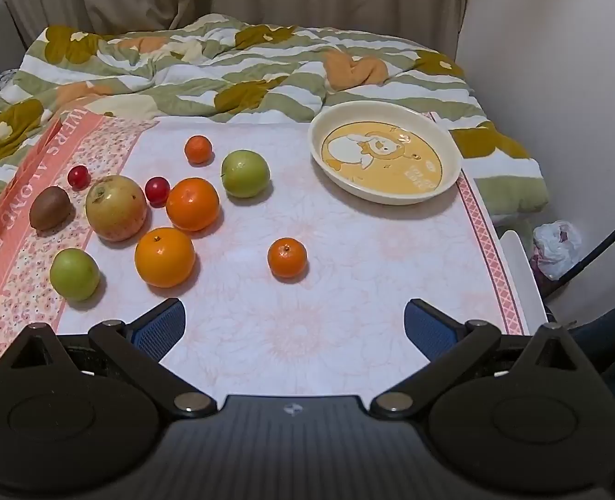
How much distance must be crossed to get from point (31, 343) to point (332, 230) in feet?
1.062

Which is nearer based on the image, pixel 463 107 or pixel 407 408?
pixel 407 408

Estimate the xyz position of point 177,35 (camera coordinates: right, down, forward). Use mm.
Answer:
(-505, -831, 1089)

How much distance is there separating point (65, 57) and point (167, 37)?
1.361ft

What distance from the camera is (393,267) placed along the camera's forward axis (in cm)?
34.7

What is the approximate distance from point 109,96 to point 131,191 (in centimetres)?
67.5

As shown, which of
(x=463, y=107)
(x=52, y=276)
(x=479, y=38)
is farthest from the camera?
(x=479, y=38)

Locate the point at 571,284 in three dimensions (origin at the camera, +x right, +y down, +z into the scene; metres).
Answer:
(0.690, 0.108, 0.703)

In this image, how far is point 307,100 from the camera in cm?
81.0

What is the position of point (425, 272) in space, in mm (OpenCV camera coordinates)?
(123, 25, 345)

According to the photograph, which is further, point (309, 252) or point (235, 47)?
point (235, 47)

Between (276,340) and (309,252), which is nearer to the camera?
(276,340)

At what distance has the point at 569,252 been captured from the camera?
689mm

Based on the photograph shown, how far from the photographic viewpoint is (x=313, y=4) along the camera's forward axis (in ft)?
4.030

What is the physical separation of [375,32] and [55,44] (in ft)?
4.444

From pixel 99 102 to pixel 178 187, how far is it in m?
0.696

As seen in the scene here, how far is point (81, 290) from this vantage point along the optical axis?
280 mm

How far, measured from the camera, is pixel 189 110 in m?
0.805

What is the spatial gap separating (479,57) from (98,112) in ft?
4.375

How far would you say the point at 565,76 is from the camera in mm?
642

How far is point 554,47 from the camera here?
2.128 ft

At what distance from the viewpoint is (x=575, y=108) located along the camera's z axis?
0.634m

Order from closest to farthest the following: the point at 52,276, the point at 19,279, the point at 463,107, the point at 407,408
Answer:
the point at 407,408
the point at 52,276
the point at 19,279
the point at 463,107
